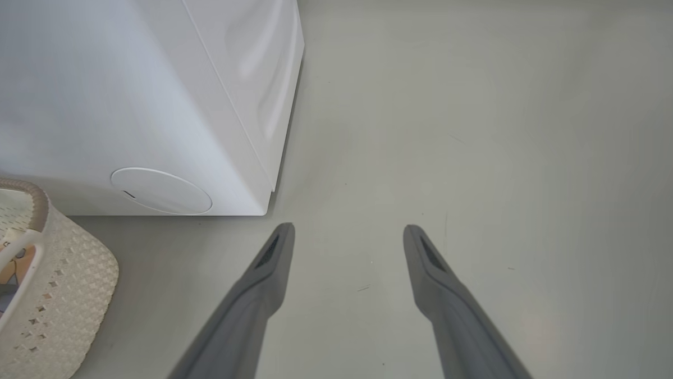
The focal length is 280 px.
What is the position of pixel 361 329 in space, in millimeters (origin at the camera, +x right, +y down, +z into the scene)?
(26, 145, 283)

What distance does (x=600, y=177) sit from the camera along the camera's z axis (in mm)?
343

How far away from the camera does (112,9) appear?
0.477 feet

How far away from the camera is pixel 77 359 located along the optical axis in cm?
28.2

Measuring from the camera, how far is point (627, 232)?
0.299 m

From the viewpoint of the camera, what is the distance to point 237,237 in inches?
14.19

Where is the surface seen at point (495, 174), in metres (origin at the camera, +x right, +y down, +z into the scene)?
(0.215, -0.019, 0.364)

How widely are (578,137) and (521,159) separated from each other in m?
0.100

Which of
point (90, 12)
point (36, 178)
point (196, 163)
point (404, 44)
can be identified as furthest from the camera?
point (404, 44)

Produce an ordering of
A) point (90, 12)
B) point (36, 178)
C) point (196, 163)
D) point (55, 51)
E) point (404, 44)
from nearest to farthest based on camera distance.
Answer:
1. point (90, 12)
2. point (55, 51)
3. point (196, 163)
4. point (36, 178)
5. point (404, 44)

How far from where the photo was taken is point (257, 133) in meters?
0.319

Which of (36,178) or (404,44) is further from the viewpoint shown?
(404,44)

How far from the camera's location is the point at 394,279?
0.306 metres

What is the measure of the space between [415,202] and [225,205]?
238 mm

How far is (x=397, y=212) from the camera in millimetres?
352

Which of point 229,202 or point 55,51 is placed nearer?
point 55,51

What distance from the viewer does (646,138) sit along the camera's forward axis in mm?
365

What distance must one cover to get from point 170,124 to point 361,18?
562mm

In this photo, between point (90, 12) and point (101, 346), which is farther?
point (101, 346)

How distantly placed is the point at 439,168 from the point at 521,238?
130mm

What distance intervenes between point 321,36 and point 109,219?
20.66 inches

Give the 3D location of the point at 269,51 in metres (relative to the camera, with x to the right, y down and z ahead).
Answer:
(-0.086, -0.176, 0.350)

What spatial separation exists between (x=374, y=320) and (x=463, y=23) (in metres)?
0.616
